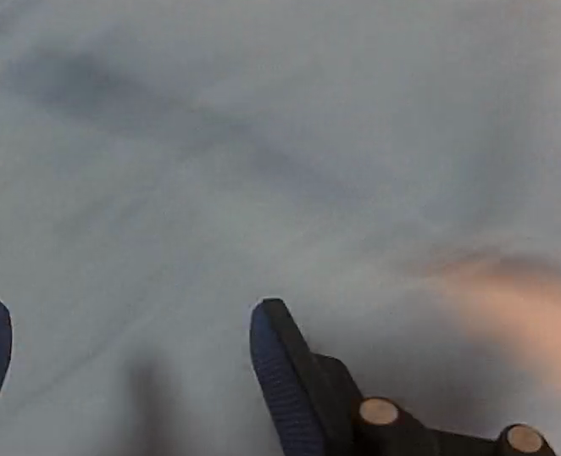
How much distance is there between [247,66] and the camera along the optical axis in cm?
25.0

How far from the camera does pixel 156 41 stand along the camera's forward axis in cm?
26.2

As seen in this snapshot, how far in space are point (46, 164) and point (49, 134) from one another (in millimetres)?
18

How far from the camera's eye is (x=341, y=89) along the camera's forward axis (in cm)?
24.0

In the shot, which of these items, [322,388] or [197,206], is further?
[197,206]

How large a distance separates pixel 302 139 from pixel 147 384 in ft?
0.409

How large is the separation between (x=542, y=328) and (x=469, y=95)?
0.110 metres

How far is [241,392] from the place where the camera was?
0.194 metres

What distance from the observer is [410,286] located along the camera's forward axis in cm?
20.2

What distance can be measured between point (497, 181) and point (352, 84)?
0.082m

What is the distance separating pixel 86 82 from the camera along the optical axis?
255mm

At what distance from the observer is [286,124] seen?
0.237 m

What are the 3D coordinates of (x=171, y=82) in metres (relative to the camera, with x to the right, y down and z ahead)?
(-0.054, -0.074, 0.252)

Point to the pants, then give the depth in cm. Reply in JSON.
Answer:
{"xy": [218, 132], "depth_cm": 24.0}

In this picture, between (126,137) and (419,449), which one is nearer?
(419,449)

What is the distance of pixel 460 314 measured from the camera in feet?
0.640

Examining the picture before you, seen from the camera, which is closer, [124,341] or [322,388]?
[322,388]

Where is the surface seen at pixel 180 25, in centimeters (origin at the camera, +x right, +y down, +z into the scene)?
(-5.1, -11.0, 26.3)
